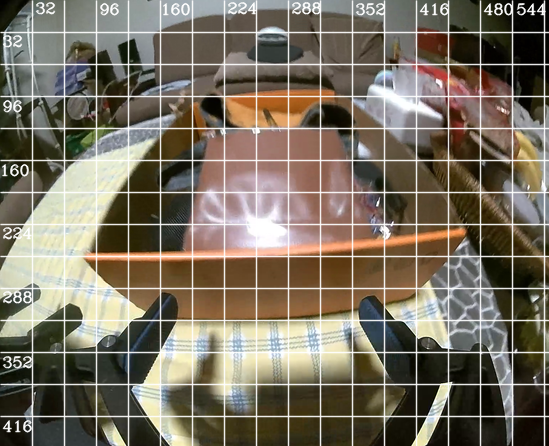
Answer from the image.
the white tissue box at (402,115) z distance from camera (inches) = 12
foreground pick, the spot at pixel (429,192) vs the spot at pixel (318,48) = spot at pixel (429,192)
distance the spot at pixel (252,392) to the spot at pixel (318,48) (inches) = 69
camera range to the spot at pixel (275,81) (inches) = 34
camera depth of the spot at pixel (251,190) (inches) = 6
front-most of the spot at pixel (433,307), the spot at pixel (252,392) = spot at pixel (252,392)
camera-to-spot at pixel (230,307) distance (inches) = 5
